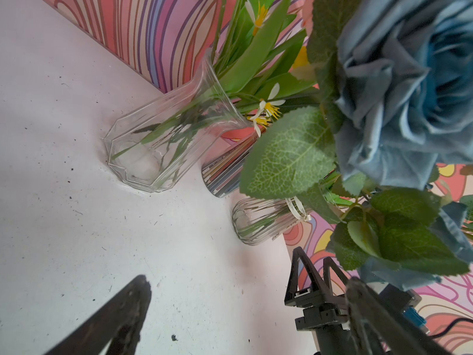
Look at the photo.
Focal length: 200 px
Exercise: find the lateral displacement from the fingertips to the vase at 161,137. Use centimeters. 10.1 left
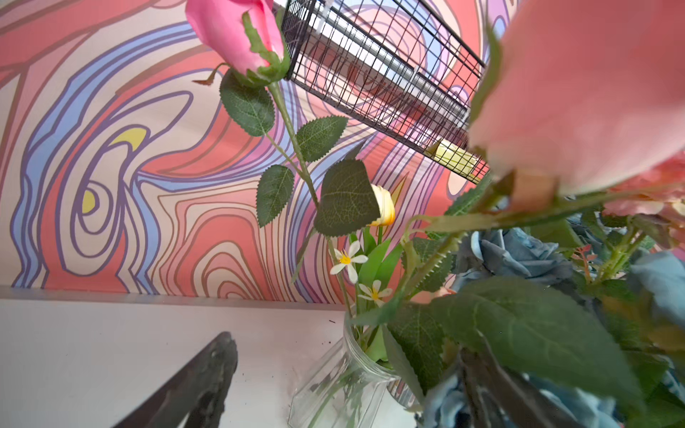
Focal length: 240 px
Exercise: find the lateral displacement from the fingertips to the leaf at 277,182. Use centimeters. 5.4 left
